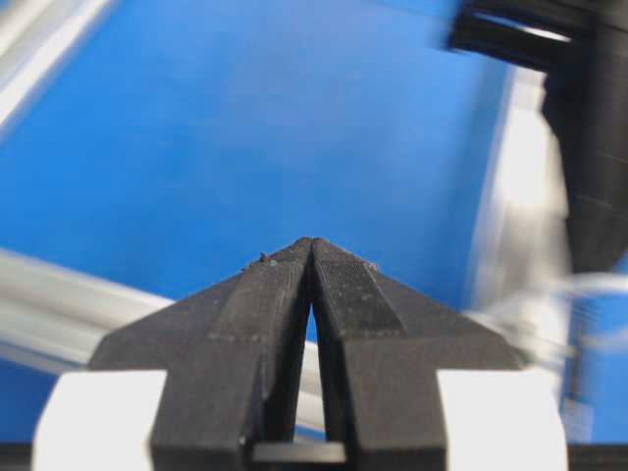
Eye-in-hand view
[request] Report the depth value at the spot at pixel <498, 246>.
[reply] That's 26.8 centimeters.
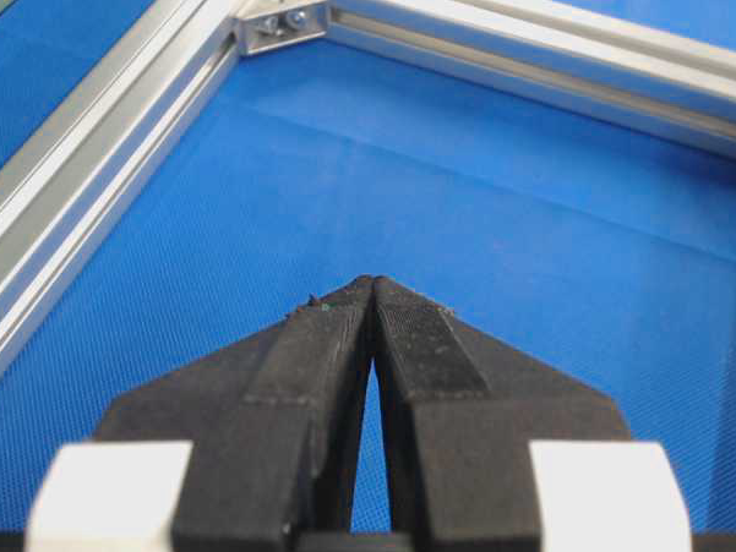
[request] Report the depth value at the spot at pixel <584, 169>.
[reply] That's 29.8 centimeters.
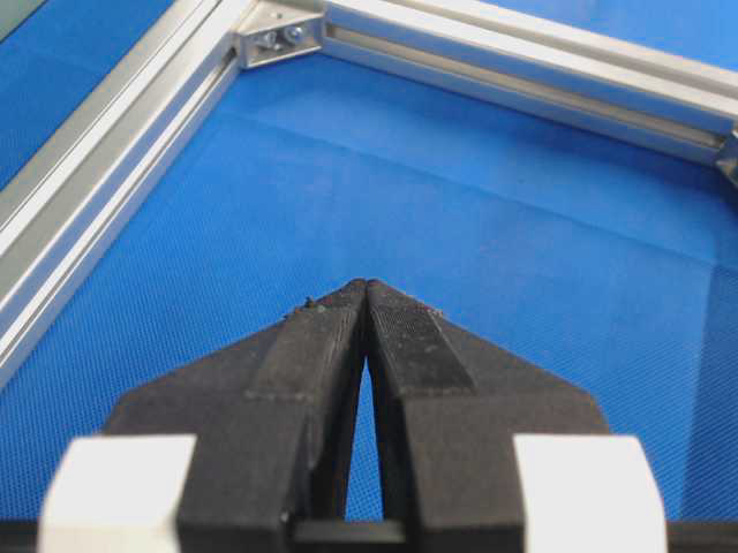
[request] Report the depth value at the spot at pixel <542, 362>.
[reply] That's 24.6 centimeters.
